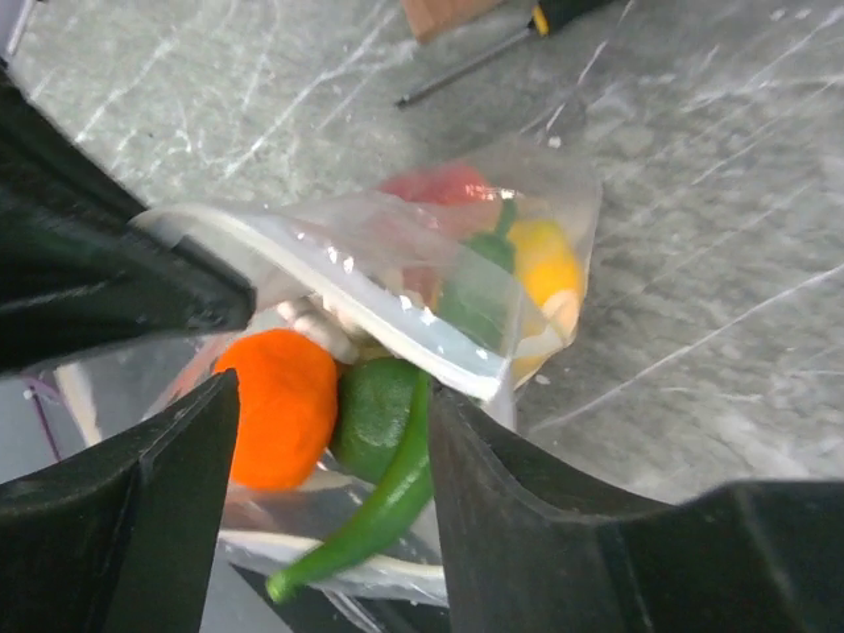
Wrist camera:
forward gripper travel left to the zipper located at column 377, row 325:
7 mm.
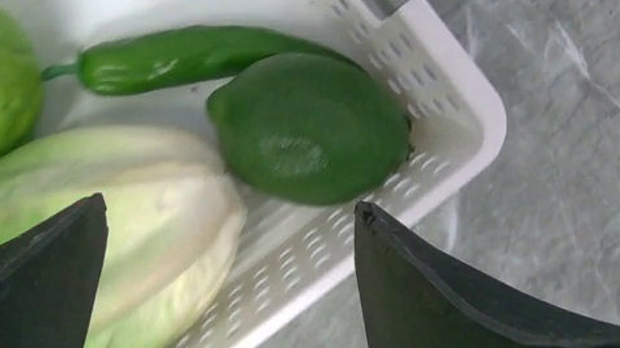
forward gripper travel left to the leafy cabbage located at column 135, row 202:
39 mm.
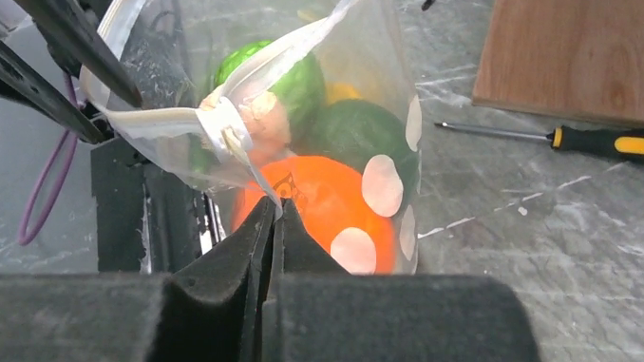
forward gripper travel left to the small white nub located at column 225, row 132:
9 mm.
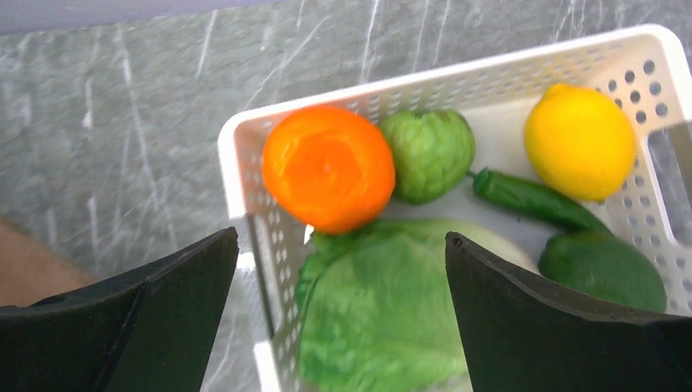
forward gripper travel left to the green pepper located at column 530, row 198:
89 mm.
